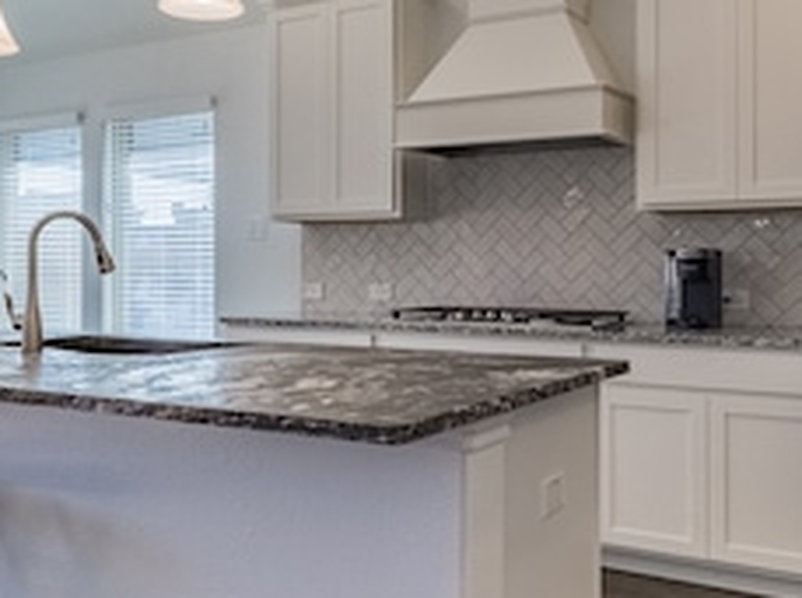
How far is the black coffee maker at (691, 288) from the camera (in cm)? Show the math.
Endpoints: (694, 246), (694, 331)
Physical size ≈ 33.7 cm
Apparent size = 331 - 246 = 85 px
Focal length ≈ 960 px
Distance from the camera = focal length × physical size / apparent size = 960 × 33.7 / 85 = 380.6 cm
